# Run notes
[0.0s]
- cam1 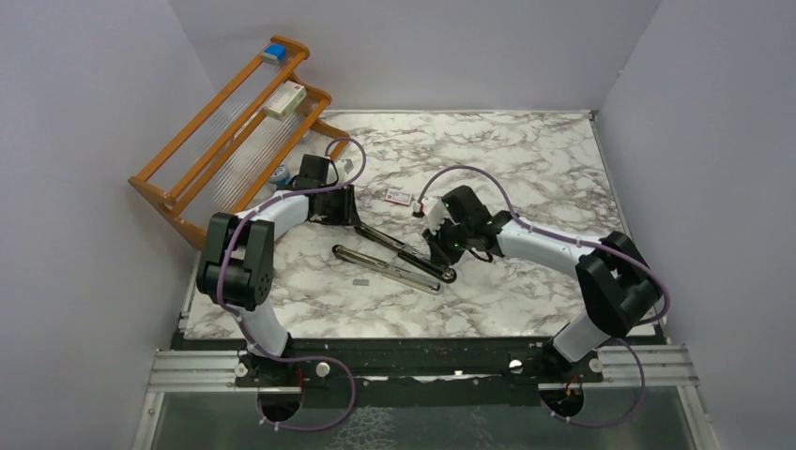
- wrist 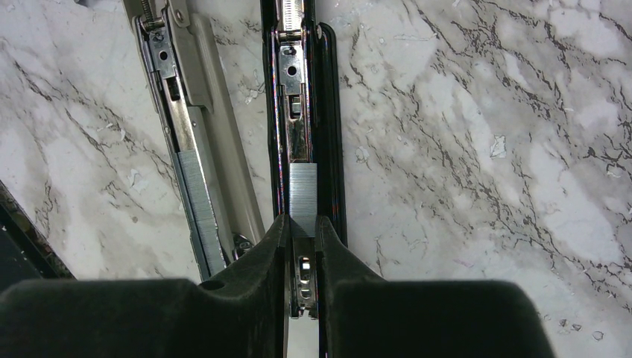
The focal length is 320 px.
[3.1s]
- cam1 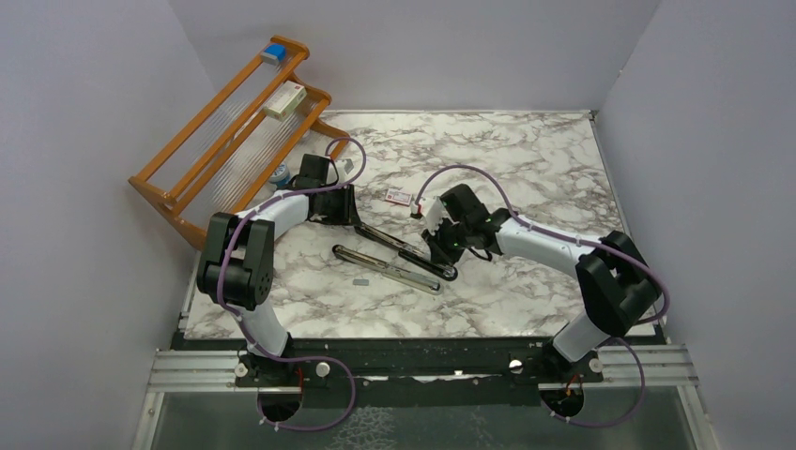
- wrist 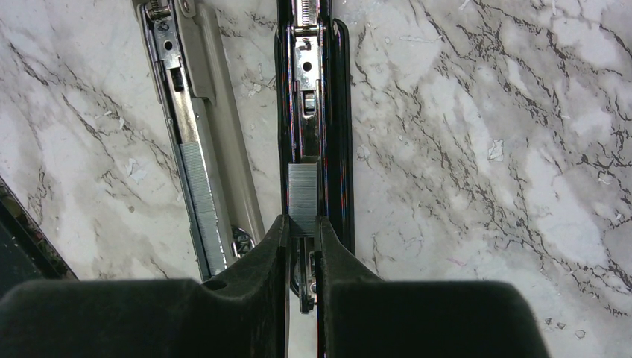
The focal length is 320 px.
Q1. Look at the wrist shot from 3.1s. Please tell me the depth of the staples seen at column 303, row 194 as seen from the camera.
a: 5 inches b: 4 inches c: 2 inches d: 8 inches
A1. a: 5 inches

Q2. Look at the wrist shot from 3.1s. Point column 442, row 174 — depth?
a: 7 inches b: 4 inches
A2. a: 7 inches

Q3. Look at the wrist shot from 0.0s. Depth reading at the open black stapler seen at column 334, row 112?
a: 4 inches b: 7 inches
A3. b: 7 inches

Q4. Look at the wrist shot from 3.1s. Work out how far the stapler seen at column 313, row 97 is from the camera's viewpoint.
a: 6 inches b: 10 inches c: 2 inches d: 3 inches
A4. a: 6 inches

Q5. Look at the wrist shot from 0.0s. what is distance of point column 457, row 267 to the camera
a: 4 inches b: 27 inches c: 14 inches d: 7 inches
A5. d: 7 inches

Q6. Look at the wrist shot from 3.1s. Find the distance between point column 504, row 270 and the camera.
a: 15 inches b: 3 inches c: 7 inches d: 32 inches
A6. c: 7 inches

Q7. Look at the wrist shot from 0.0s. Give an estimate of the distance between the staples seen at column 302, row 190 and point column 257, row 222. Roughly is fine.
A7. 2 inches

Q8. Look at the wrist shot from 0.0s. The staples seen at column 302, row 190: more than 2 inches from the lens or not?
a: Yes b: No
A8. a: Yes

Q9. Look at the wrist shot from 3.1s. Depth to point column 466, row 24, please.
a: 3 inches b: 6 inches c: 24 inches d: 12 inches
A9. b: 6 inches

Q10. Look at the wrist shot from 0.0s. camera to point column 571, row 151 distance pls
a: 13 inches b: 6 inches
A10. b: 6 inches

